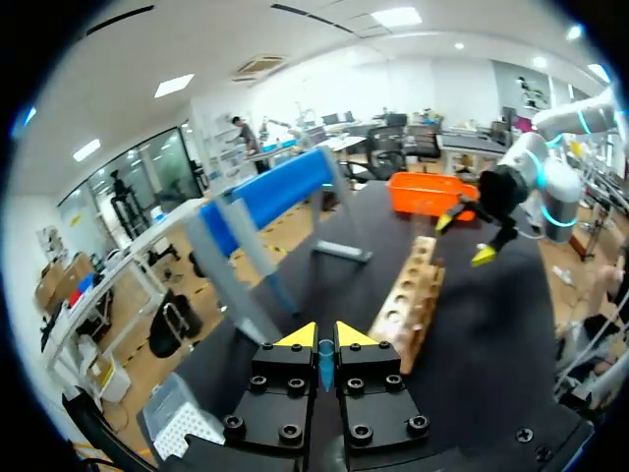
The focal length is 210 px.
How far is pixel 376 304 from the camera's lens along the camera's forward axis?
0.384 metres

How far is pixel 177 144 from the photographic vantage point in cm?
400.1

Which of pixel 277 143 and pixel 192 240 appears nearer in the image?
pixel 192 240

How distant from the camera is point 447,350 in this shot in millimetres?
269

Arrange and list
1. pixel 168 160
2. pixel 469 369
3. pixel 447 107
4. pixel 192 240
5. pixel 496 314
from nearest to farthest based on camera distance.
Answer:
pixel 192 240, pixel 469 369, pixel 496 314, pixel 447 107, pixel 168 160

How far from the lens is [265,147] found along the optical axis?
344.3 cm

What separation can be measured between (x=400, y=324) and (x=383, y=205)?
0.523 metres

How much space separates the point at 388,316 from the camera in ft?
0.881

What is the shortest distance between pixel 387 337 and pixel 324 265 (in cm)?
28.9

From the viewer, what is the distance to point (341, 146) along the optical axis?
80.51 inches

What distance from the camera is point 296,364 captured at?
0.086 meters

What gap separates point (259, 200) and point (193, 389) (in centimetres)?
38.2

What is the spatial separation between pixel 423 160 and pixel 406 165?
4.900ft

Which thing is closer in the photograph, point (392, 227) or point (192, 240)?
point (192, 240)

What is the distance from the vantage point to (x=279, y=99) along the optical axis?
4647 mm

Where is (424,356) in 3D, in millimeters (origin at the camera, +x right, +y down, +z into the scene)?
(159, 176, 275)

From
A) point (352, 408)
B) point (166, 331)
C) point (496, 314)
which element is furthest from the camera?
point (166, 331)

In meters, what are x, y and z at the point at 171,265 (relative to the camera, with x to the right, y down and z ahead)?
(-2.103, 0.268, 2.291)

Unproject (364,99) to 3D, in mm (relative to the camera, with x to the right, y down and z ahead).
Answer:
(1031, -3872, 4460)

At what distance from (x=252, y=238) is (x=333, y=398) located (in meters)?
0.258

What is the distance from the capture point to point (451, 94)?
10.342 ft

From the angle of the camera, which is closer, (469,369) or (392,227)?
(469,369)

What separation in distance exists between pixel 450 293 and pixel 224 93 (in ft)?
17.679
